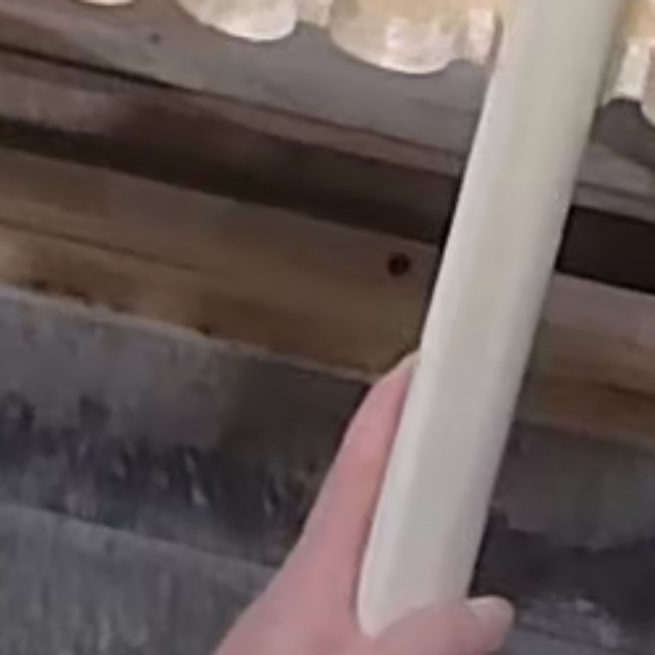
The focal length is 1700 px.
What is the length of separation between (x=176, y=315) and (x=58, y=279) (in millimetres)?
52

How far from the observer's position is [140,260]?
708 mm

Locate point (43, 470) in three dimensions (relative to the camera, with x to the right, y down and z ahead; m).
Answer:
(-0.118, 0.059, 0.732)

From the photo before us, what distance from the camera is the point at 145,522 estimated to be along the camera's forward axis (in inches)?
28.27

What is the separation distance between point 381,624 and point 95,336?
11.79 inches

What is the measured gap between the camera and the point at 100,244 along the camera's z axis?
0.707 metres

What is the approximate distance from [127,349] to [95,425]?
36mm

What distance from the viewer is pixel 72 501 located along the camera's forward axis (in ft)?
2.386

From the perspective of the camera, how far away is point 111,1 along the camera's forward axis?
54.3 centimetres

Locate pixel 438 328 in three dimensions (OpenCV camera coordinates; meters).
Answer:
(0.032, 0.000, 0.486)

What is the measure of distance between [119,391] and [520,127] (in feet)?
1.034

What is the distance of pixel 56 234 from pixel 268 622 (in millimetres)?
267

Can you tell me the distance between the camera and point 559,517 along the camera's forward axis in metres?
0.705

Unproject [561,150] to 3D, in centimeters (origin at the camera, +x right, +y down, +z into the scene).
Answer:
(6.6, -5.0, 47.6)

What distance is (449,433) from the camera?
483 millimetres

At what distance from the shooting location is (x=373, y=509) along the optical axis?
0.501 metres

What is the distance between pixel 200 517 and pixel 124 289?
10.0 centimetres

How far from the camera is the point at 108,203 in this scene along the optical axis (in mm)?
692
